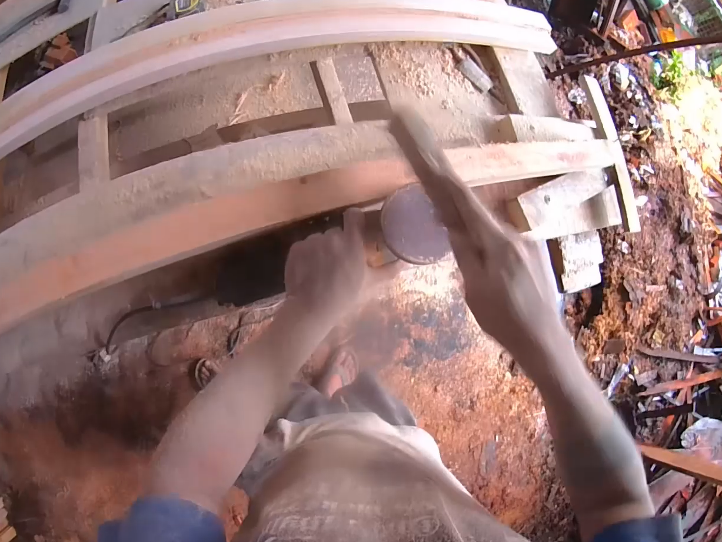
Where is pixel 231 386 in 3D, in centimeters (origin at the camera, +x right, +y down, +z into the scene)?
(-11.6, 10.1, 29.7)

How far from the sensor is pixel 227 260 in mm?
386

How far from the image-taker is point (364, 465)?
31.5 cm

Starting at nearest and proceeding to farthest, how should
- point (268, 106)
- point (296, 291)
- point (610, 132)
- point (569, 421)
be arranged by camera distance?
point (569, 421), point (296, 291), point (610, 132), point (268, 106)

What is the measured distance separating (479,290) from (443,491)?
0.621ft

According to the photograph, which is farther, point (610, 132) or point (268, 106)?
point (268, 106)

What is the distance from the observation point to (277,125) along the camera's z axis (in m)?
0.825

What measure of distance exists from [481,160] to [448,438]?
4.096ft

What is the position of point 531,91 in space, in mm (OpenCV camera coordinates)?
(339, -373, 611)

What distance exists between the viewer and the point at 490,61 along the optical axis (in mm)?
623

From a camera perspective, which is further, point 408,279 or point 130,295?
point 408,279

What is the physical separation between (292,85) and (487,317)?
4.523 feet

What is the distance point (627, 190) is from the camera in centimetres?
57.2

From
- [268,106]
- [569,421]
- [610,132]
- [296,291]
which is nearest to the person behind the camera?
[569,421]

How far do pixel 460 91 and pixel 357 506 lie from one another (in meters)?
0.663

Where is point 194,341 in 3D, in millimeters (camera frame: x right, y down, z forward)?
(-585, 235, 1156)

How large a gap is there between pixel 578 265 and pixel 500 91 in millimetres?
374

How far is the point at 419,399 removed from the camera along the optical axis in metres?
1.355

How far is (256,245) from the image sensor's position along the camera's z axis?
38.9cm

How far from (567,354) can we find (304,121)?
790 mm

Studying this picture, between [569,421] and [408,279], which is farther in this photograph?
[408,279]

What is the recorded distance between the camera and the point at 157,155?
2.602ft

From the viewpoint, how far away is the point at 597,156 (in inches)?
20.13
